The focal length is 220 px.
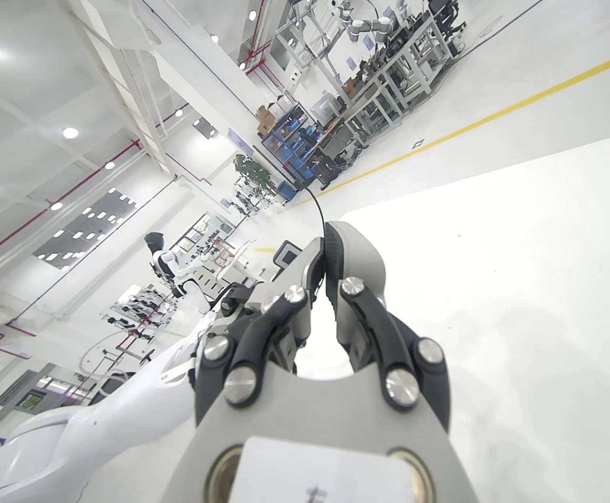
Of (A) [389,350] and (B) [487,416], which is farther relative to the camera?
(B) [487,416]

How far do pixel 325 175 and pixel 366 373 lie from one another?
435.8 centimetres

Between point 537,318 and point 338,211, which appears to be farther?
point 338,211

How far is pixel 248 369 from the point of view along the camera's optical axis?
0.205ft

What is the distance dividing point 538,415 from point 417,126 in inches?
134.31

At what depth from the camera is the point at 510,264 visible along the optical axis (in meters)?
0.312

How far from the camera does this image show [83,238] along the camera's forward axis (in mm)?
5299

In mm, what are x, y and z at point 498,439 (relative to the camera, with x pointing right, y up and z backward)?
(175, -204, -211)

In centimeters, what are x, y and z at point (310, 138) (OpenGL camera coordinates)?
(-27.5, 214.8, -469.4)

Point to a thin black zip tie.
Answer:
(317,206)

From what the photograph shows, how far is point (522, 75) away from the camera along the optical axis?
1.929 metres

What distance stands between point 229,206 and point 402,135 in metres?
5.461

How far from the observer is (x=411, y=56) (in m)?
3.168

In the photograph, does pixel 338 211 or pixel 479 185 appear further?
pixel 338 211

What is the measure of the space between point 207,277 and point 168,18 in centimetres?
480.1

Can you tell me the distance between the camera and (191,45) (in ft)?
13.290

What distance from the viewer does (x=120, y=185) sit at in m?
5.819

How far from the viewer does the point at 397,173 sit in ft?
7.949
